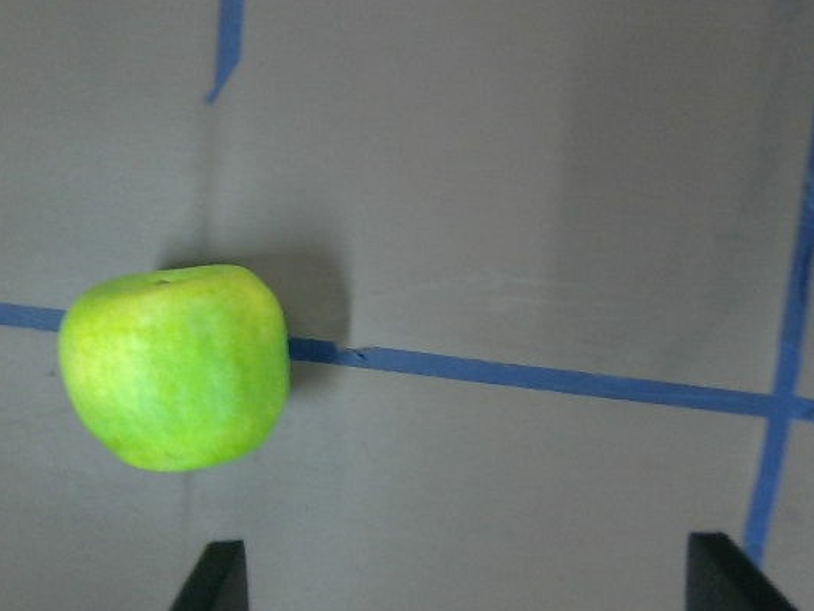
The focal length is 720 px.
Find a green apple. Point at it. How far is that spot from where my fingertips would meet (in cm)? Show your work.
Where the fingertips would meet: at (461, 552), depth ≈ 16.0 cm
Green apple: at (176, 353), depth ≈ 25.2 cm
Forward = object depth - fingertip depth = 25.2 - 16.0 = 9.2 cm
Right of the fingertips ≈ -9.3 cm
Down from the fingertips ≈ -3.6 cm
Straight-line distance = √(forward² + right² + down²) = √(9.2² + (-9.3)² + (-3.6)²) = 13.6 cm
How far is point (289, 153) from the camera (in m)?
0.301
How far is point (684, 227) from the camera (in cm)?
29.6
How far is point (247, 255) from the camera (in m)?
0.308
